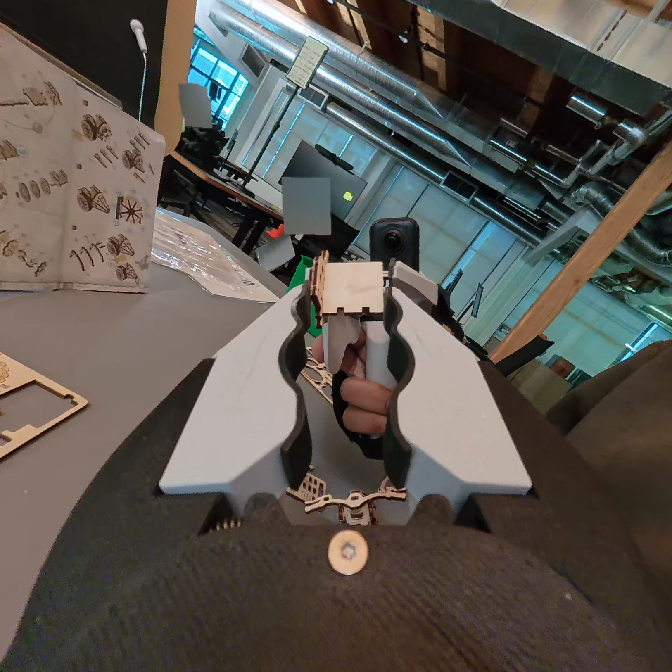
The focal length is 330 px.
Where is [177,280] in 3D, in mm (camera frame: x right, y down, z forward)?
(-205, -74, 447)

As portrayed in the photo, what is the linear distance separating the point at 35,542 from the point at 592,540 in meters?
0.199

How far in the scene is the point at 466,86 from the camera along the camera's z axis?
4.147m

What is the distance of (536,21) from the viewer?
6.385 feet

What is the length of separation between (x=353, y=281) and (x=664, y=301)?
20.255 ft

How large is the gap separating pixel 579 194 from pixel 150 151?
4.360 metres

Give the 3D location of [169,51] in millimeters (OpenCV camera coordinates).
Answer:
(-174, -302, 353)

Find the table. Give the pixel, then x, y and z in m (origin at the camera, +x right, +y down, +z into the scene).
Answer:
(86, 341), at (-0.187, 0.003, 0.263)

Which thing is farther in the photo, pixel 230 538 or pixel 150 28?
pixel 150 28

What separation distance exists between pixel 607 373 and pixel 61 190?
0.545 meters

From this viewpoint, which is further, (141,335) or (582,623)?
(141,335)

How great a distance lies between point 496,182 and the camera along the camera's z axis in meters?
4.779

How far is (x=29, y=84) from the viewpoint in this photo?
0.234 metres

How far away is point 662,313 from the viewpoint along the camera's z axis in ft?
14.042

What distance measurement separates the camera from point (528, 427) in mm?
73

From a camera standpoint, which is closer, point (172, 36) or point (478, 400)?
point (478, 400)

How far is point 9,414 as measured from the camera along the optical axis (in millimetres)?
186

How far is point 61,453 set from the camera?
0.184 metres
